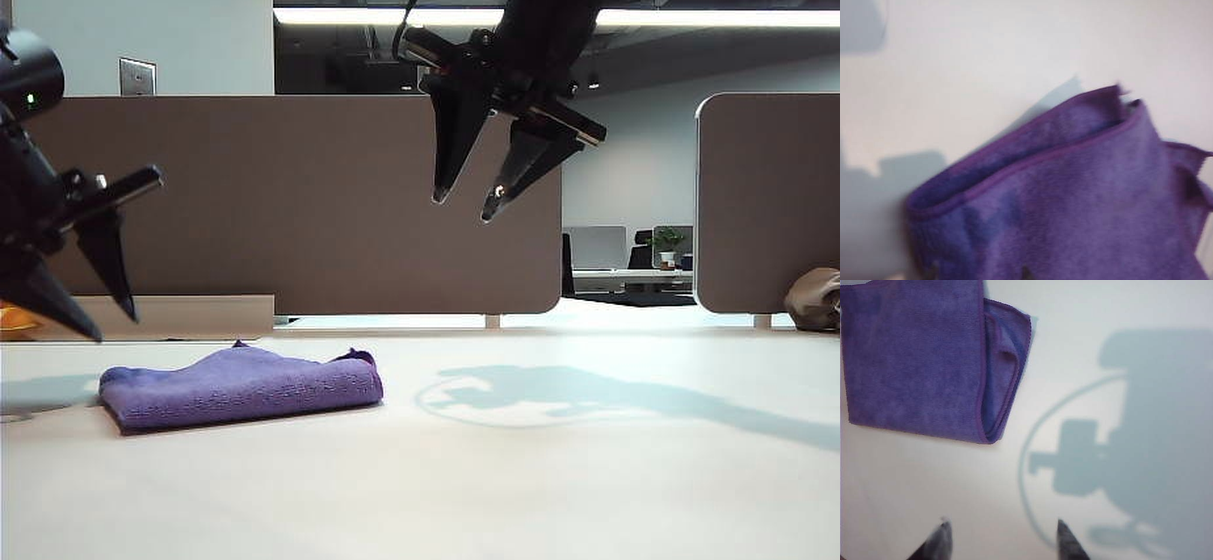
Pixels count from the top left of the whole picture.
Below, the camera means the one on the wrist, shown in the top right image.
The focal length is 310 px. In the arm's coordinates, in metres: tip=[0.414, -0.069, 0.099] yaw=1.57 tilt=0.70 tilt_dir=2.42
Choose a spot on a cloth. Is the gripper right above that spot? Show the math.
Cloth: pixel (1073, 221)
Where the gripper would land: (941, 243)
Error right in the picture ≈ 0.072 m
Error up in the picture ≈ 0.003 m
Picture right, in the arm's axes = (cos(yaw), sin(yaw)) = (cos(1.57), sin(1.57)) = (0.001, 1.000)
Picture up, in the arm's axes = (-sin(yaw), cos(yaw)) = (-1.000, 0.001)
Move = error right · picture right + error up · picture up = 0.072 · (0.001, 1.000) + 0.003 · (-1.000, 0.001) = (-0.003, 0.072) m
New position = tip + move = (0.414, -0.069) + (-0.003, 0.072) = (0.411, 0.003) m
Length of the move = √((-0.003)² + 0.072²) = 0.072 m
Lined up (within 0.02 m)? 0.072 ≥ 0.02, so no
